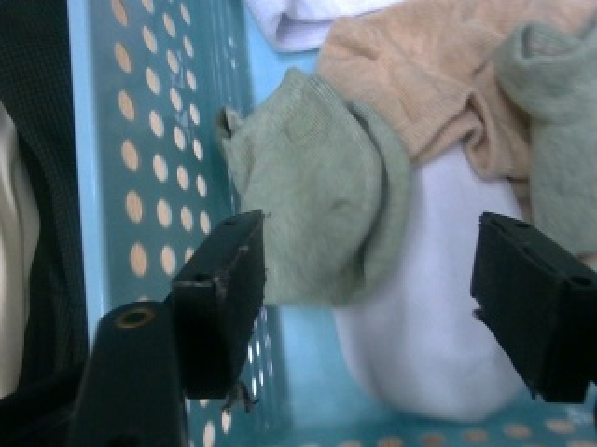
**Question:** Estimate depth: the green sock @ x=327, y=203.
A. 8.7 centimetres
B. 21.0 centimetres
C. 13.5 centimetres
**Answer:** C.

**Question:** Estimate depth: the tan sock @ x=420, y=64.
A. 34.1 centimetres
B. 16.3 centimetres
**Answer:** B.

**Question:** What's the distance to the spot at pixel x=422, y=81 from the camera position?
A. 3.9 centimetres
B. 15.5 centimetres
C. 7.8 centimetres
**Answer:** B.

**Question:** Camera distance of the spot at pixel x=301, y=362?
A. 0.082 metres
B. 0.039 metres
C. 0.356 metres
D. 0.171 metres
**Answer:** D.

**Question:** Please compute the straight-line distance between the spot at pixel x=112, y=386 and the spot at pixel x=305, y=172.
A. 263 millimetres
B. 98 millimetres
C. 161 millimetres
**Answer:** B.

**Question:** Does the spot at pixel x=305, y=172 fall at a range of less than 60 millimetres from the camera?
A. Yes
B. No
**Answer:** B.

